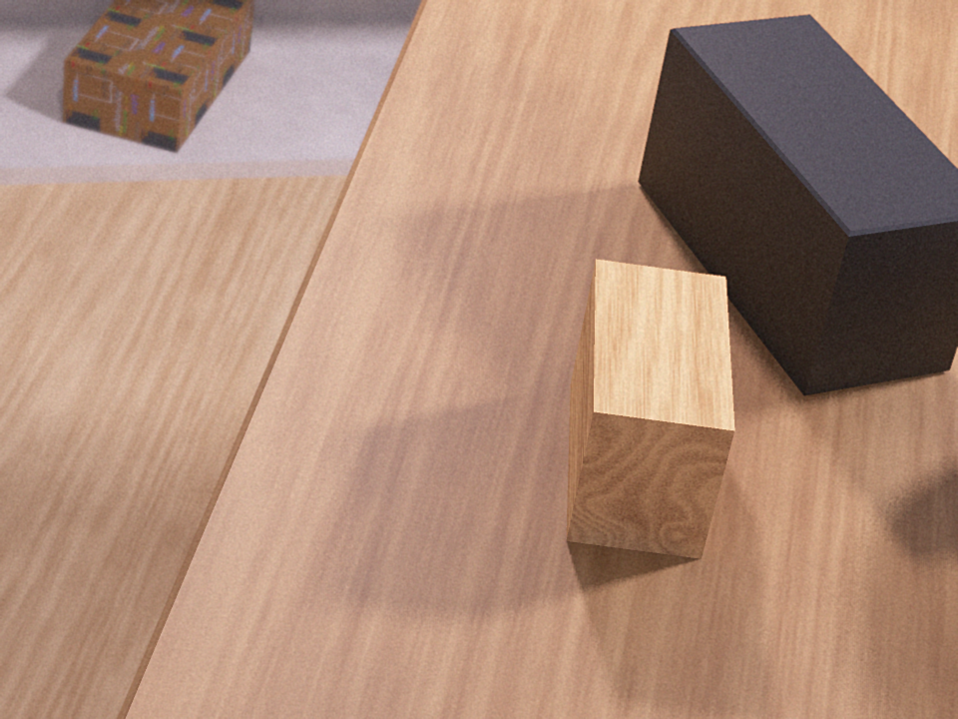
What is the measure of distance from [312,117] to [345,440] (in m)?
1.435

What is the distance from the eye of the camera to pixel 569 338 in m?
0.530

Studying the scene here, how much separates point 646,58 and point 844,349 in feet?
0.471

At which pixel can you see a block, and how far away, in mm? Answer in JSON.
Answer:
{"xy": [650, 409], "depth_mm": 458}

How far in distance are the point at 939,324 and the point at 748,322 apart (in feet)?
0.144

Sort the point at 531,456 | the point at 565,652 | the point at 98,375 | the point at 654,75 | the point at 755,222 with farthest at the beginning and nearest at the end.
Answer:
the point at 98,375, the point at 654,75, the point at 755,222, the point at 531,456, the point at 565,652

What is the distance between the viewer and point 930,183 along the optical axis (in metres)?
0.516

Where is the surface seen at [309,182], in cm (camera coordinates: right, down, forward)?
(-13.5, -14.1, 186.0)

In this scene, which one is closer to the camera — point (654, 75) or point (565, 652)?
point (565, 652)

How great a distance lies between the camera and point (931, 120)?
628 mm

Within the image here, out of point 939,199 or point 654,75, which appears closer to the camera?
point 939,199

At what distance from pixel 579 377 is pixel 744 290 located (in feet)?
0.207

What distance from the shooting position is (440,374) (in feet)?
1.684

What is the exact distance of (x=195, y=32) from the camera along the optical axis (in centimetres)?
187.1

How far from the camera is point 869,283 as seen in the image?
0.509 m

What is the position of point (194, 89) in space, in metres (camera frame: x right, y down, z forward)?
(-0.224, -0.212, 1.836)

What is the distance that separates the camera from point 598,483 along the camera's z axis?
1.530 feet

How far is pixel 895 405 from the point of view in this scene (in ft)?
1.728
